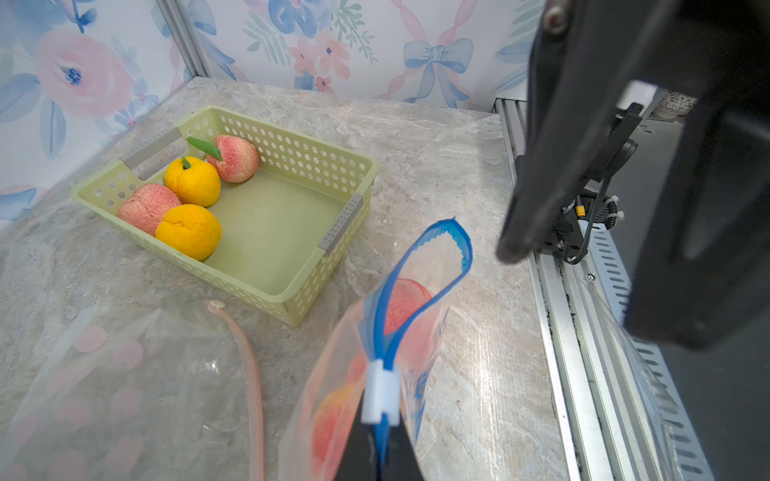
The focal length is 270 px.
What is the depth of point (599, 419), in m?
0.27
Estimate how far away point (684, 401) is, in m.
0.27
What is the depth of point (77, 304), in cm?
31.1
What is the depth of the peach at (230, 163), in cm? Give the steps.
Real span ~ 6.3 cm
Endpoints: (223, 179), (243, 138)
Span in the image = sqrt((243 - 223)**2 + (179 - 138)**2) = 46 px
Depth = focal length * real span / span in the image = 270 * 6.3 / 46 = 37.0 cm
